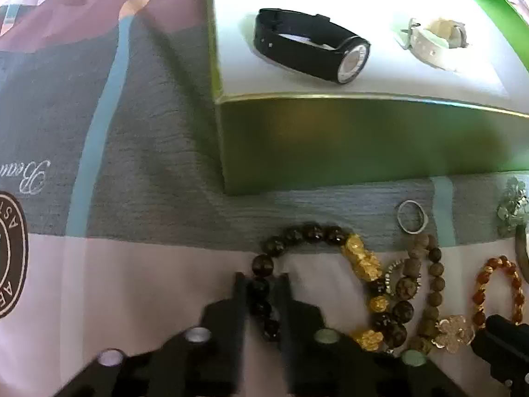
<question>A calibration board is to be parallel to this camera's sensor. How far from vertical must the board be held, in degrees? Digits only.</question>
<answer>71</answer>
